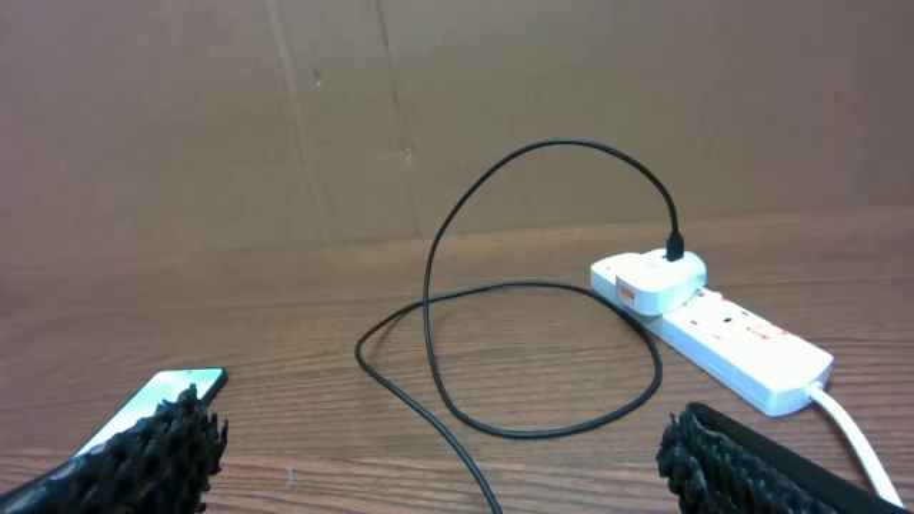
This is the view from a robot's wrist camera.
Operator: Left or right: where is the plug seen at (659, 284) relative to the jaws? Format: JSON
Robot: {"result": "right"}
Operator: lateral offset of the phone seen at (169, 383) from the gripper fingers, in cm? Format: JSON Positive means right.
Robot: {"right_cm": -26}
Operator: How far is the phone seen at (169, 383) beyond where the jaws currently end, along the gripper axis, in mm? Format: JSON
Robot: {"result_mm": 257}
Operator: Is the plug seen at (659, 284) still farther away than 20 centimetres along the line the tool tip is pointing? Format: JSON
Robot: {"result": true}
